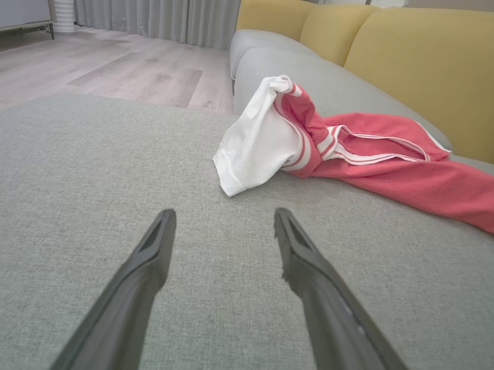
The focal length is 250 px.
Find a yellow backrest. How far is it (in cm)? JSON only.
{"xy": [460, 62], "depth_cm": 71.7}
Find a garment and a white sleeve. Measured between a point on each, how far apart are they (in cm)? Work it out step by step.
Garment: at (369, 149), depth ≈ 31.7 cm
White sleeve: at (259, 145), depth ≈ 23.7 cm
Gap in the image plane ≈ 15.2 cm
Depth gap = 31.7 − 23.7 = 8.0 cm
Distance = √(gap in the image plane² + depth gap²) = √(15.2² + 8.0²) = 17.2 cm
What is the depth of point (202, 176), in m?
0.26
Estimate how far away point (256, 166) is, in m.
0.24
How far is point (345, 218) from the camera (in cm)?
23.7
